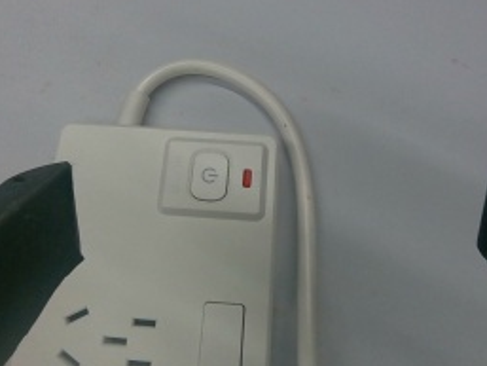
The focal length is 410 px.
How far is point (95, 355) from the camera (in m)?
0.14
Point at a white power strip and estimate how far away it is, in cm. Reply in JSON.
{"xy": [160, 310], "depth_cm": 13.9}
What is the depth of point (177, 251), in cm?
14.4
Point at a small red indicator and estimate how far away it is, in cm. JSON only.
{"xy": [249, 173], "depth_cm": 15.0}
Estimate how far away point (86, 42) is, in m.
0.20
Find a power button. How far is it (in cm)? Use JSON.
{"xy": [209, 162], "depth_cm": 15.1}
